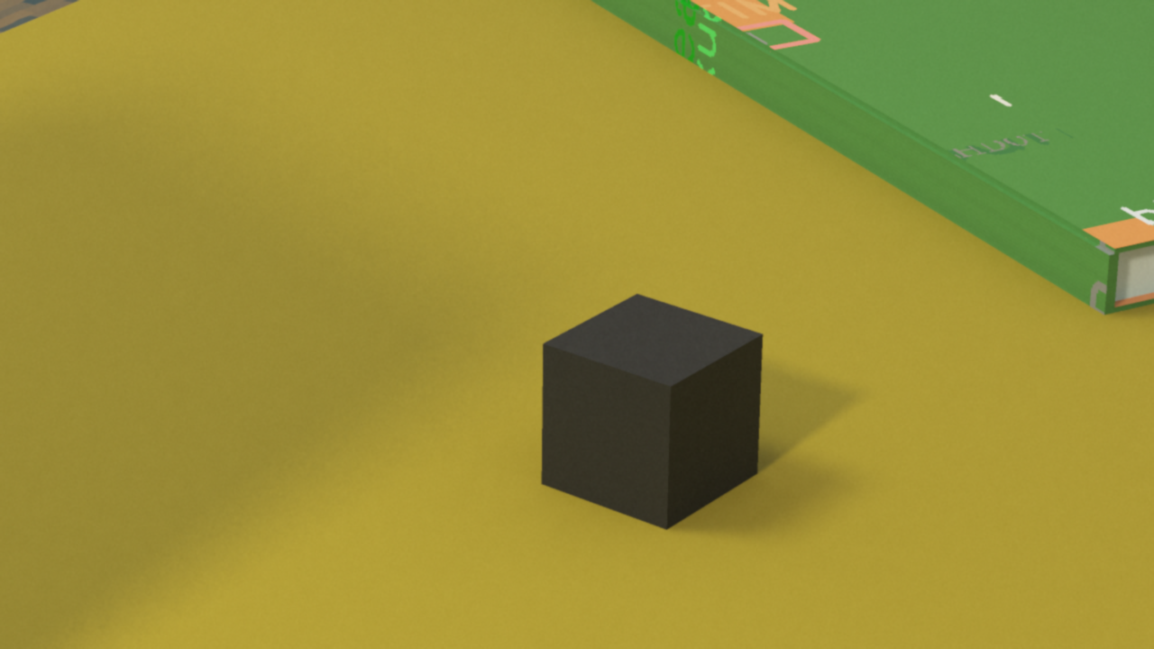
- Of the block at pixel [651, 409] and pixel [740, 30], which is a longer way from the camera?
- Pixel [740, 30].
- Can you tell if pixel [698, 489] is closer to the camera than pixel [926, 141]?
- Yes.
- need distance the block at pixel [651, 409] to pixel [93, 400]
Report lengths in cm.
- About 9.6 centimetres.
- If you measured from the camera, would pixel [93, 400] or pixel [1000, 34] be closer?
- Pixel [93, 400].
